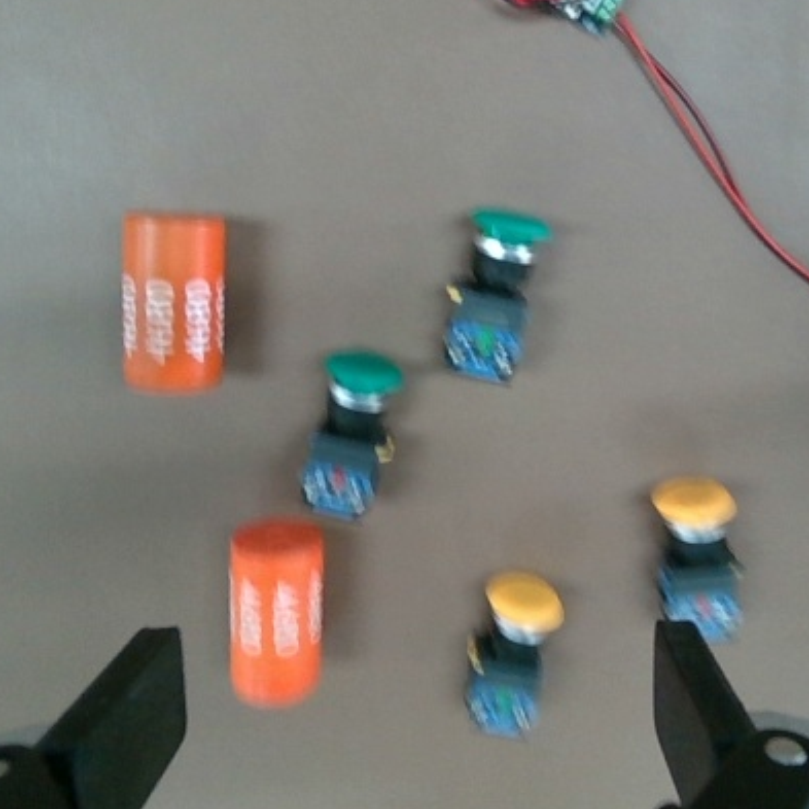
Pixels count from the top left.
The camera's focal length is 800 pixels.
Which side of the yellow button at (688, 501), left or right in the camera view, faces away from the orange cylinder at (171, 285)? Right.
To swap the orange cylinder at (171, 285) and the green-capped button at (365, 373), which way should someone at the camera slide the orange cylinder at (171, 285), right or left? Right.
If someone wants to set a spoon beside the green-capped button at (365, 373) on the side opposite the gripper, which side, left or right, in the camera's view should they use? Left.
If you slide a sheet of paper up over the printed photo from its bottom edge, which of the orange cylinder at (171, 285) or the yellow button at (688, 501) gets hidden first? The yellow button.
